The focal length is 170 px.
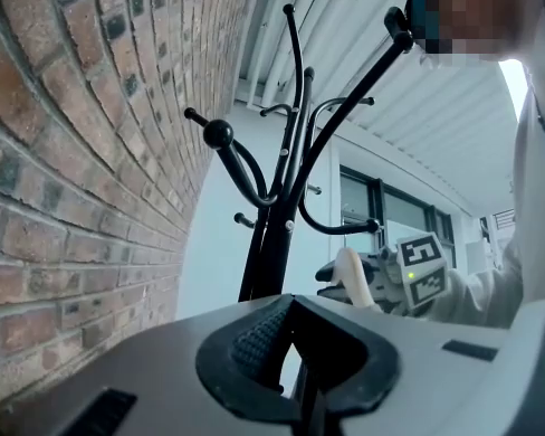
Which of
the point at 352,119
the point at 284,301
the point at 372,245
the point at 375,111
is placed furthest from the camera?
the point at 372,245

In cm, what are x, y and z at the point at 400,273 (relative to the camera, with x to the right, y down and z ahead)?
(17.3, 7.8, 18.8)

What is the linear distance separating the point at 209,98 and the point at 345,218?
6.222 feet

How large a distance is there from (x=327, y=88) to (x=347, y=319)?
6.846 feet

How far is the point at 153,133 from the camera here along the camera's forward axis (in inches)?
15.17

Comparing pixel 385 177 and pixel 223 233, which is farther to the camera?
pixel 385 177

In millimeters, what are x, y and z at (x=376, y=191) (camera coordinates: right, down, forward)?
(1633, -410, 2327)

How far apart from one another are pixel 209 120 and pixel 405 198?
10.993 ft

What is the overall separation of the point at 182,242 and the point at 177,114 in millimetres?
731

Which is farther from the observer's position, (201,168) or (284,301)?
(201,168)

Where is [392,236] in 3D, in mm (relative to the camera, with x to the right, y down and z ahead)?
(1812, 296, 2182)

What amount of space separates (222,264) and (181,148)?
0.81 m

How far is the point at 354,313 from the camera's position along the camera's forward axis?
0.08 m

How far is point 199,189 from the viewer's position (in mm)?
1152

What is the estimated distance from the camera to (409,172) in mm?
2074

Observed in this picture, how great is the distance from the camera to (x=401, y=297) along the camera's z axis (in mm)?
176

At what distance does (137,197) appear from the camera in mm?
398

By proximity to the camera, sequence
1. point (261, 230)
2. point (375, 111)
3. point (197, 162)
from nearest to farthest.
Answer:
1. point (261, 230)
2. point (197, 162)
3. point (375, 111)

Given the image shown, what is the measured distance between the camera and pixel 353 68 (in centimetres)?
117.7

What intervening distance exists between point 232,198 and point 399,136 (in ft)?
7.73

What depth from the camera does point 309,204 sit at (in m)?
1.51

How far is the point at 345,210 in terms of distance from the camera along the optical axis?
7.194 ft

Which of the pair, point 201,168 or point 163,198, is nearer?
point 163,198
